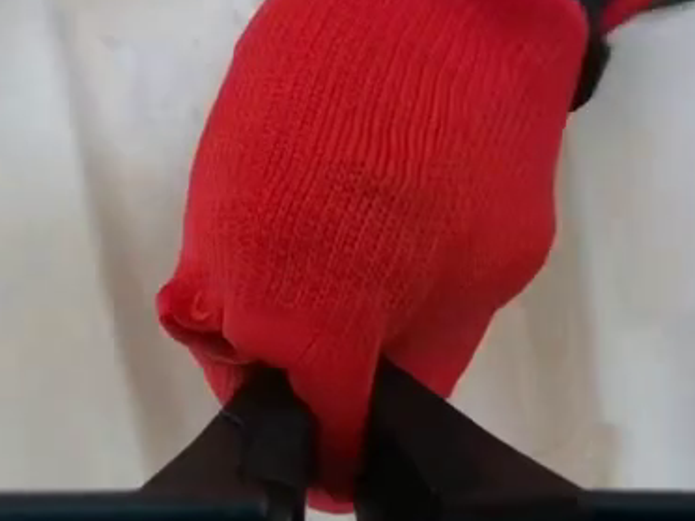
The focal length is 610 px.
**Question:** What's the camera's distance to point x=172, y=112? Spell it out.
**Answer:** fourteen centimetres

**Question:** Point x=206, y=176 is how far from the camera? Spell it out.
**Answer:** nine centimetres

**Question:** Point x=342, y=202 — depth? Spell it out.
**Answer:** eight centimetres

